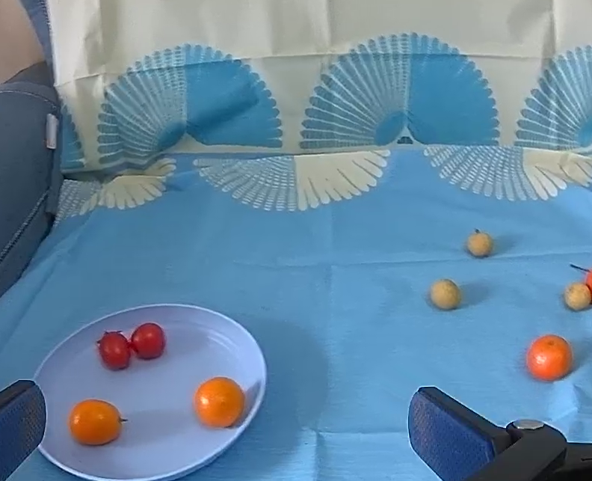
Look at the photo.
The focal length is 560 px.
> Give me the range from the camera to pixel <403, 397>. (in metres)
0.419 metres
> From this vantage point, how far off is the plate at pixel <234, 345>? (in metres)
0.466 metres
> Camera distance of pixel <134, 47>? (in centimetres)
70.6 centimetres
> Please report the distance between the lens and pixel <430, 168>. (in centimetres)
69.6 centimetres
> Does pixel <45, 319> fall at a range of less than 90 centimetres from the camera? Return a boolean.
True
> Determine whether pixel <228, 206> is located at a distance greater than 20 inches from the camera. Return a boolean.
True
